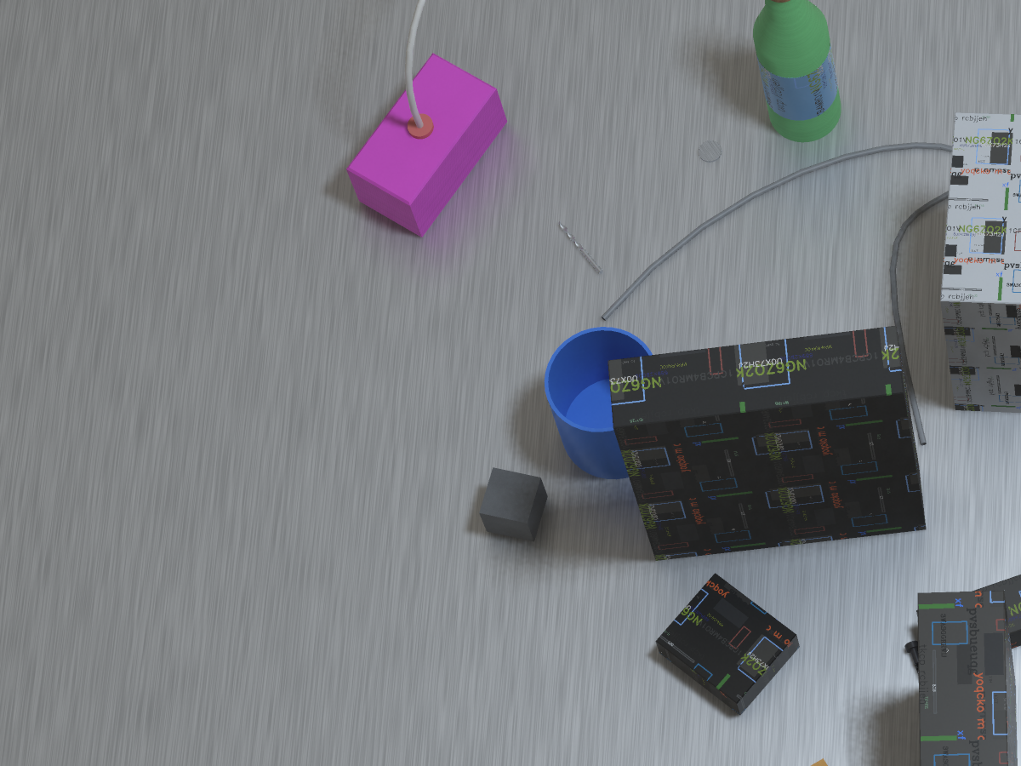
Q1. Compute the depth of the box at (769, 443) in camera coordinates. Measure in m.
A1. 3.31 metres.

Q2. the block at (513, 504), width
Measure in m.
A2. 0.05 metres.

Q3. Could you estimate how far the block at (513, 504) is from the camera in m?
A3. 3.50 metres.

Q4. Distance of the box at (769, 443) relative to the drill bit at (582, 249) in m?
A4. 0.38 metres.

